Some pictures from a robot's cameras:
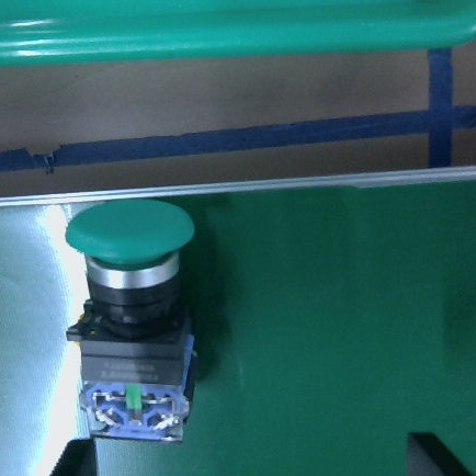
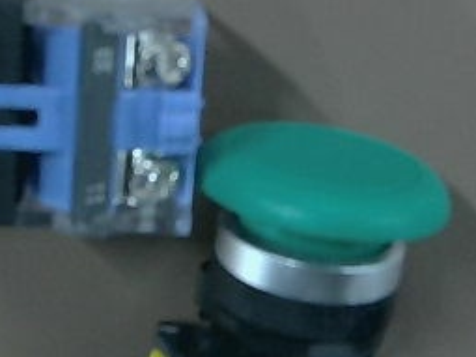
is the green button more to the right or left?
right
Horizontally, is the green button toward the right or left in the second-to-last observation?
left
